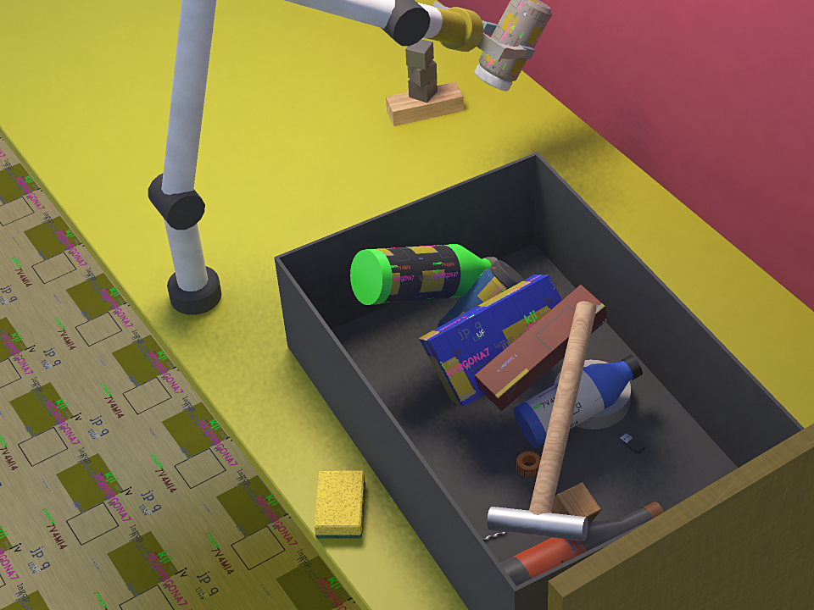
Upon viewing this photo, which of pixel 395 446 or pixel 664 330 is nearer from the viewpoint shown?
pixel 395 446

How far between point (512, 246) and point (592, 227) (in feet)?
0.643

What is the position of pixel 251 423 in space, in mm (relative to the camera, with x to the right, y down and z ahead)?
(-204, 155, 2091)

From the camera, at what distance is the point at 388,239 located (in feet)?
7.029

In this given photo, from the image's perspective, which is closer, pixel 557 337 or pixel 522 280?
pixel 557 337

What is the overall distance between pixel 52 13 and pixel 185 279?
804 mm

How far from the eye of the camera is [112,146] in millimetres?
2508

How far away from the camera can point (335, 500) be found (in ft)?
6.439

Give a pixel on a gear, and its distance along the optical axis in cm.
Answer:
(526,458), 201.3 cm

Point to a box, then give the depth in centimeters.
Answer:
[486,334], 196.7 centimeters

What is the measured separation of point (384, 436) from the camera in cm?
191.4

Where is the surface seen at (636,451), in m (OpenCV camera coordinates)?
(0.290, 0.186, 2.016)

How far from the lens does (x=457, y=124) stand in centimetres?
250.4

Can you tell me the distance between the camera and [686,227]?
7.587 feet

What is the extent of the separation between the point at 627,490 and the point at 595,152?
0.655 m

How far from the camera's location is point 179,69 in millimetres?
1991

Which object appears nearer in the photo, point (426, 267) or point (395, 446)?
point (395, 446)

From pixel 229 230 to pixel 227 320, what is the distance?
18.6 cm

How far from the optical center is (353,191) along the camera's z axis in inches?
94.69
